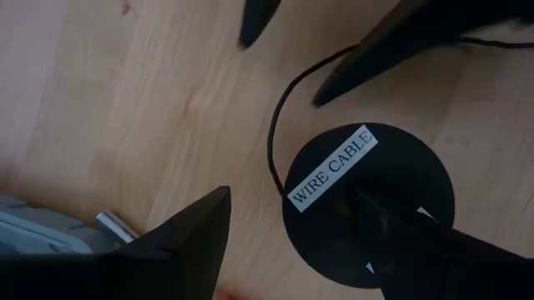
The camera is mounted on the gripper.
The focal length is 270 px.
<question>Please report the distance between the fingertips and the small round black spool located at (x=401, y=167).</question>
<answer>0.043m away.</answer>
